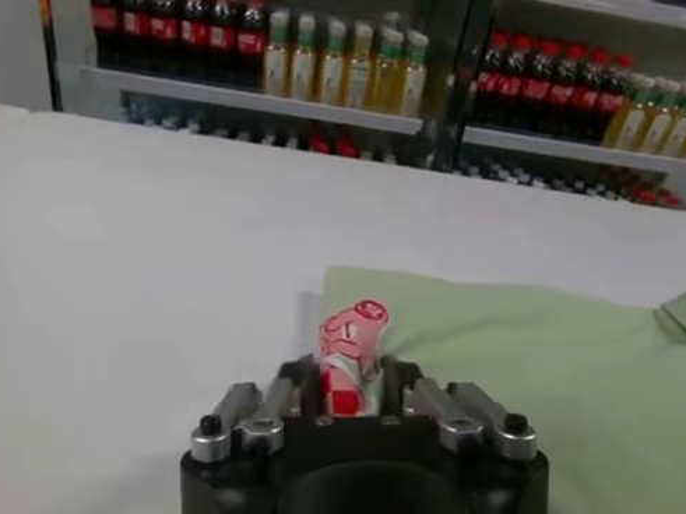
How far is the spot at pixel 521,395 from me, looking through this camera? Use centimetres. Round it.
The depth is 28 cm.
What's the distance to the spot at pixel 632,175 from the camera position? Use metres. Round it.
About 1.59 m.
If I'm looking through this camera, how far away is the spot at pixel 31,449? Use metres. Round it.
0.19 m.
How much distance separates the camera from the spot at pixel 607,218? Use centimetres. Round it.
54 cm.
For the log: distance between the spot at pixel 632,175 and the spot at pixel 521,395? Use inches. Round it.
Best guess: 63 in.
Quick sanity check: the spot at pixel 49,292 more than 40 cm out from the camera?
no
